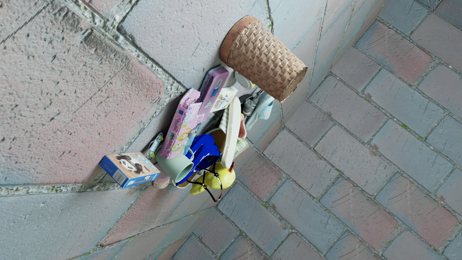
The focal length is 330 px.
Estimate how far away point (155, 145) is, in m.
0.929
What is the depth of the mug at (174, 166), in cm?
105.9
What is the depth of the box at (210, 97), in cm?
100.1
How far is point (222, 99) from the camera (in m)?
1.116
